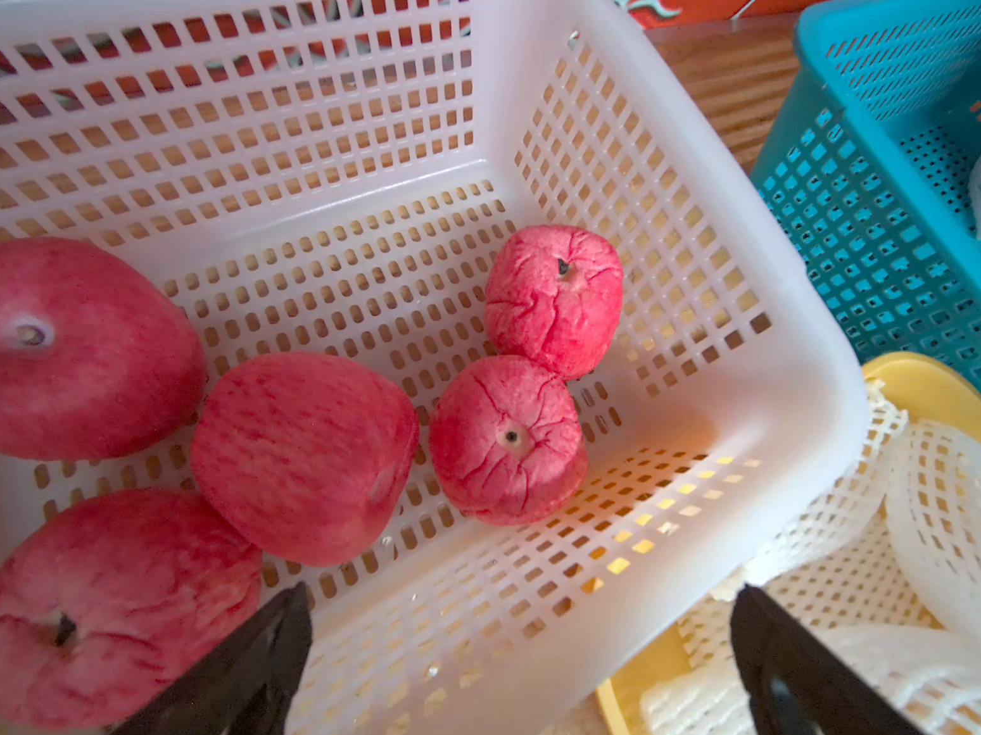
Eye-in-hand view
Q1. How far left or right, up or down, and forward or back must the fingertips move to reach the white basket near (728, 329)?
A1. 92 mm to the right, 17 mm up, 113 mm forward.

